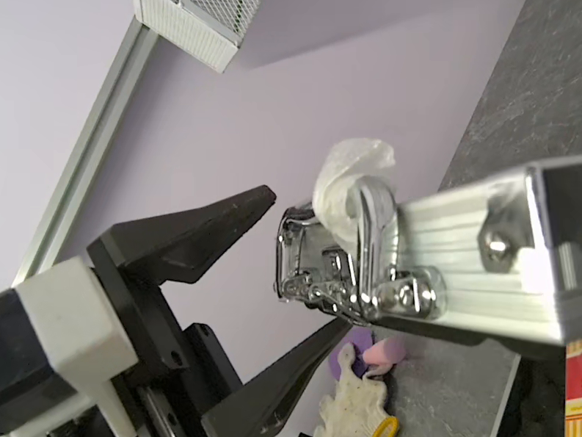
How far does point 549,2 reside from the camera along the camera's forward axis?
0.550m

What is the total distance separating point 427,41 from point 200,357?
0.536 metres

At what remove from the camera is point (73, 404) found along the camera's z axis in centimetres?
16.4

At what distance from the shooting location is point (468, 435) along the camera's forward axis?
1.209ft

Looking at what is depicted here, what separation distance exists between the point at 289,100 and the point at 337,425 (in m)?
0.374

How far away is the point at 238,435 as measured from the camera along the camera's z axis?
0.192m

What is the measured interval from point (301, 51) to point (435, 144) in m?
0.207

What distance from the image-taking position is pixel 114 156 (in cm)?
60.6

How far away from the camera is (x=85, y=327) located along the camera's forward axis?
0.155 metres

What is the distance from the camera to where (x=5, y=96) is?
1.896 feet

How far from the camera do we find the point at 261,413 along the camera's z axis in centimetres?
19.2

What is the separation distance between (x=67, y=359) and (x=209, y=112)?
0.498 m

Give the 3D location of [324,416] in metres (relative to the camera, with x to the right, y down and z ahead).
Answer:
(0.045, 0.236, 0.605)

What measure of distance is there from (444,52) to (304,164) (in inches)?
9.08

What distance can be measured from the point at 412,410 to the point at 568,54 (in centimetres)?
35.5

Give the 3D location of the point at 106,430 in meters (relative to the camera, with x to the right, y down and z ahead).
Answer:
(-0.075, 0.082, 0.203)

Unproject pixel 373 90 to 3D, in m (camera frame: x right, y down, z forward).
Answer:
(0.110, -0.150, 0.646)

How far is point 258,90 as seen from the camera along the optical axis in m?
0.629
